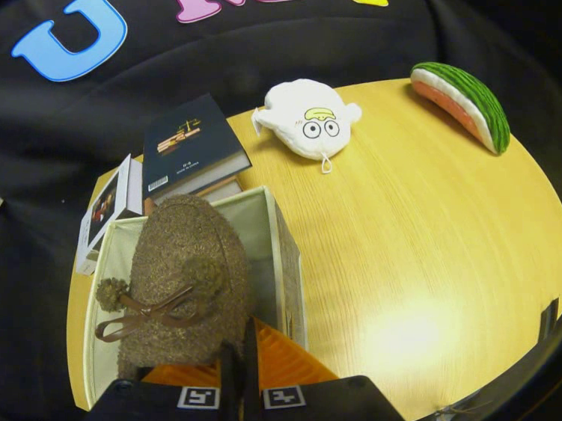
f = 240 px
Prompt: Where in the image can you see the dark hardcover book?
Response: 190,144

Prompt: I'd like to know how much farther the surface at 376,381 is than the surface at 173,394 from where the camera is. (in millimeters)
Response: 168 mm

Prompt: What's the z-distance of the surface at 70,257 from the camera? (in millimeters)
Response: 766 mm

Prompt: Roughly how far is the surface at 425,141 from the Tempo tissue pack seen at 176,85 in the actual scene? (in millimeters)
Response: This photo doesn't show any Tempo tissue pack.

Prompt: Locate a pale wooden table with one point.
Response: 414,245

